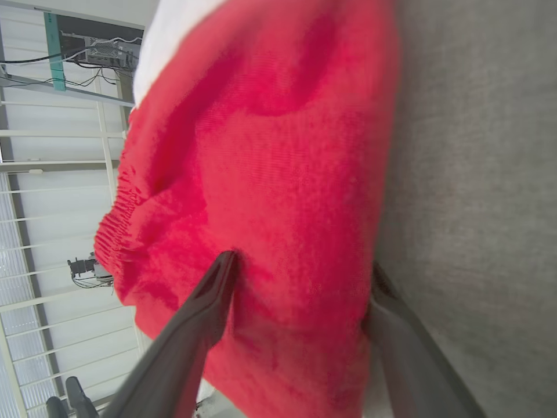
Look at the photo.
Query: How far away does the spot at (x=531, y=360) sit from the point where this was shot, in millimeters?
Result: 62mm
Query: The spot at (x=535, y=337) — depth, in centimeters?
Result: 6.1cm
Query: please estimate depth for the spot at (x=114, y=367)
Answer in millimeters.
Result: 2062mm
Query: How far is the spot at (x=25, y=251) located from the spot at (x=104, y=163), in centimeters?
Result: 69.9cm
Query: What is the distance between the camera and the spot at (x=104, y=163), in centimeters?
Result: 191.4cm
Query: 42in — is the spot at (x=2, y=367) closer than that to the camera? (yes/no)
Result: No
